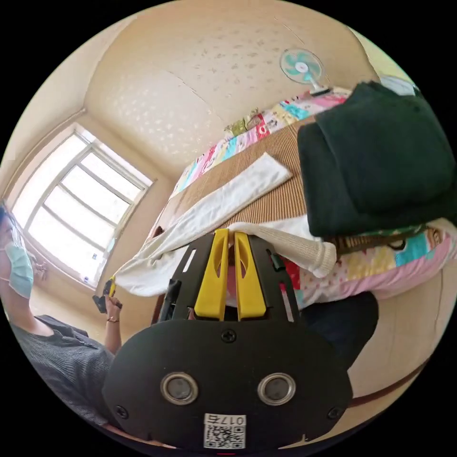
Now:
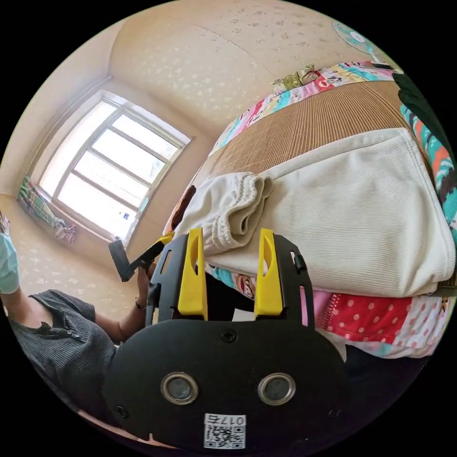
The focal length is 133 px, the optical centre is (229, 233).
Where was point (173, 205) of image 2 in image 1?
[140, 243]
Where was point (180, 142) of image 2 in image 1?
[143, 184]
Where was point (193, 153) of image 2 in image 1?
[155, 195]
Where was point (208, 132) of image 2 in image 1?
[168, 174]
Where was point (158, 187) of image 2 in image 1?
[124, 227]
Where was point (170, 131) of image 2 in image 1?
[134, 173]
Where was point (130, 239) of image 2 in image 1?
[99, 279]
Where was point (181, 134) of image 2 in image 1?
[144, 176]
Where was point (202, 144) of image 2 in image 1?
[162, 186]
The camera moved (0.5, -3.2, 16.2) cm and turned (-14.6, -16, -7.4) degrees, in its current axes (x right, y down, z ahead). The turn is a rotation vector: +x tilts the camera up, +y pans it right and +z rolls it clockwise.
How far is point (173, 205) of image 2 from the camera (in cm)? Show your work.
Match in image 1: (140, 243)
Lens distortion: too large to triangulate
Depth by eye: about 156.9 cm
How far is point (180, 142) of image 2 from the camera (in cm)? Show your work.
Match in image 1: (143, 184)
Lens distortion: too large to triangulate
Depth by eye: about 160.0 cm
